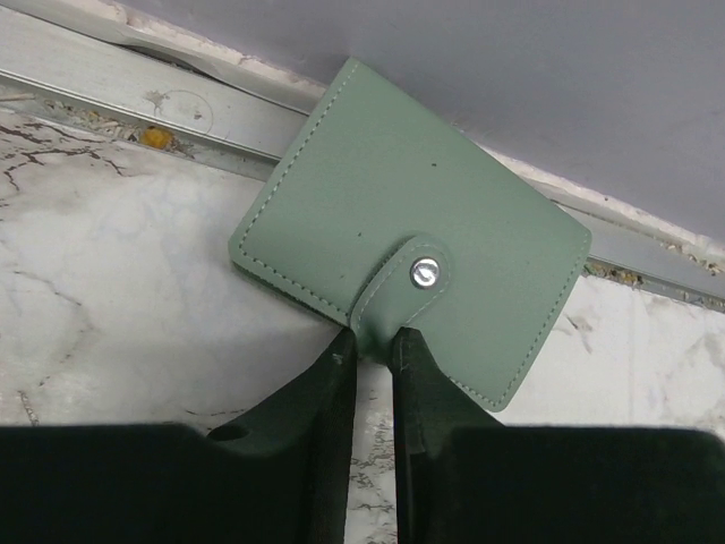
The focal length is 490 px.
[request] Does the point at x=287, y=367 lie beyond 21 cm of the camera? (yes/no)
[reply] no
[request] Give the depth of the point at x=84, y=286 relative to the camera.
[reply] ~13.1 cm
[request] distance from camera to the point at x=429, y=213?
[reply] ~15.1 cm
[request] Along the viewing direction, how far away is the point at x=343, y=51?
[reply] ~15.1 cm
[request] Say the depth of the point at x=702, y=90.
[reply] ~13.6 cm
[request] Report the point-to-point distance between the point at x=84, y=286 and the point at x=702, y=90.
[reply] ~18.1 cm
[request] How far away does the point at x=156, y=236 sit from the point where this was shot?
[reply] ~14.0 cm
